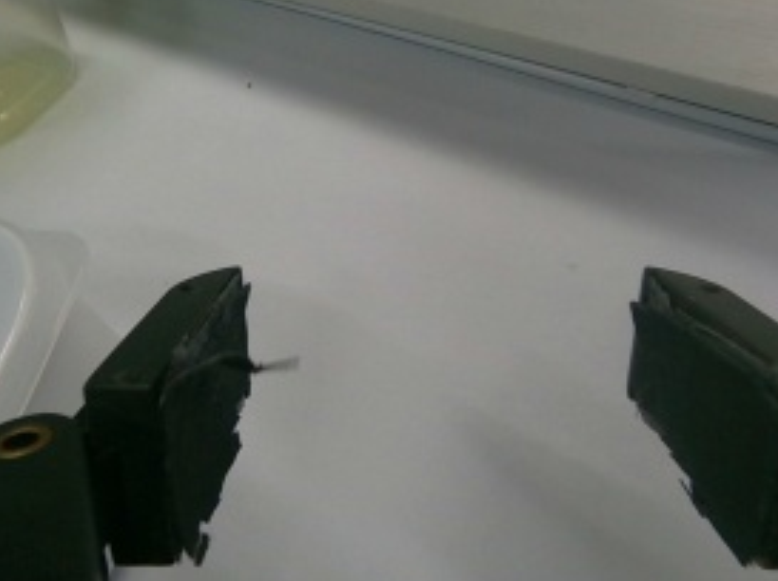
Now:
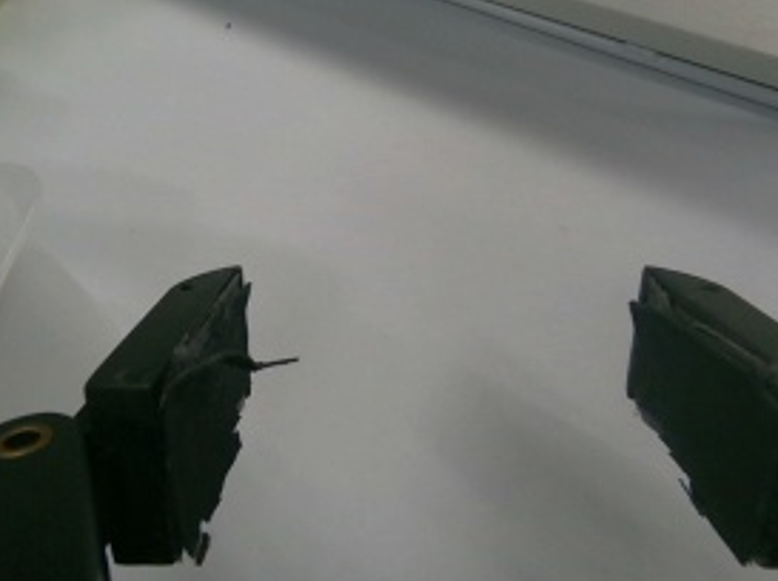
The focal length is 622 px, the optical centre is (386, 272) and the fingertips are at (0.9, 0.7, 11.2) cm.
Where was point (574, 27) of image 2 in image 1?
[576, 73]
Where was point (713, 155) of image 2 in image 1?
[716, 189]
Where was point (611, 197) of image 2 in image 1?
[616, 231]
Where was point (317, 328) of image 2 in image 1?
[327, 353]
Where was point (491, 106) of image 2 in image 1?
[501, 151]
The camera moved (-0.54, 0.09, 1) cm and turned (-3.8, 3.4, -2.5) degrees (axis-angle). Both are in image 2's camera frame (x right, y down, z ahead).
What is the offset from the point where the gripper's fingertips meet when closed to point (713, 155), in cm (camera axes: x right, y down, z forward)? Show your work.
Match in image 1: (716, 189)
Lens distortion: small
Without the rotation = (716, 189) rotated by (3.8, -3.4, 2.5) degrees = (677, 163)
Parallax in x = 677 - 713 = -36 px
Pixels from centre = 677 - 386 = 291 px
Depth = (focal length * move right - pixels from centre * move ahead) / parallax = (622 * (-0.54) - 291 * 1) / (-36) = (-335.88 - 291) / (-36) = -626.88 / (-36) = 17.4 cm
Right of the camera = (x - centre x) * depth / focal length = (713 - 386) * 17.4 / 622 = 9.1 cm
Down from the camera = (y - centre y) * depth / focal length = (155 - 272) * 17.4 / 622 = -3.3 cm
From the fingertips = (right, down, depth) - fingertips = (9.1, -3.3, 17.4) - (0.9, 0.7, 11.2) = (8.2, -4.0, 6.2) cm
Would closing now pinch that exact spot? no
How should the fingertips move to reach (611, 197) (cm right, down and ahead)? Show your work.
Match in image 1: (616, 231)
Lens distortion: small
Without the rotation = (616, 231) rotated by (3.8, -3.4, 2.5) degrees = (579, 200)
Parallax in x = 579 - 611 = -32 px
Pixels from centre = 579 - 386 = 193 px
Depth = (focal length * move right - pixels from centre * move ahead) / parallax = (622 * (-0.54) - 193 * 1) / (-32) = (-335.88 - 193) / (-32) = -528.88 / (-32) = 16.5 cm
Right of the camera = (x - centre x) * depth / focal length = (611 - 386) * 16.5 / 622 = 6.0 cm
Down from the camera = (y - centre y) * depth / focal length = (197 - 272) * 16.5 / 622 = -2.0 cm
From the fingertips = (right, down, depth) - fingertips = (6.0, -2.0, 16.5) - (0.9, 0.7, 11.2) = (5.1, -2.7, 5.3) cm
Would closing now pinch that exact spot? no
